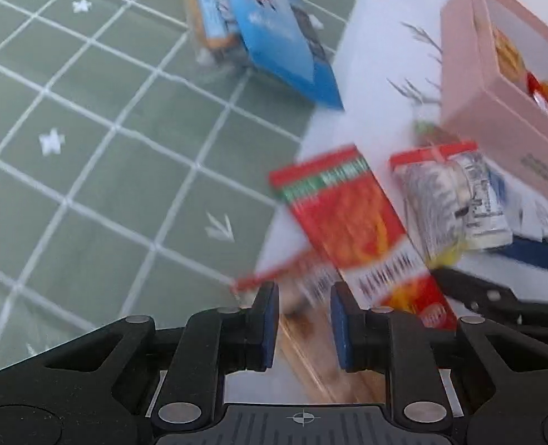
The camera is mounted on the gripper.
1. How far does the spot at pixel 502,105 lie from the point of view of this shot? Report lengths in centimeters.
26.1 cm
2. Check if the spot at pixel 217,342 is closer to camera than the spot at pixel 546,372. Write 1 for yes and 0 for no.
0
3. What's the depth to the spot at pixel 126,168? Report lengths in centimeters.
20.5 cm
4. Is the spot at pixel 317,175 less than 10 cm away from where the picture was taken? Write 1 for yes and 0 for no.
0
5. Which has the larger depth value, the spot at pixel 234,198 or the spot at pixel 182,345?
the spot at pixel 234,198
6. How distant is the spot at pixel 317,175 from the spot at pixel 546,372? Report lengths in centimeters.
18.1 cm
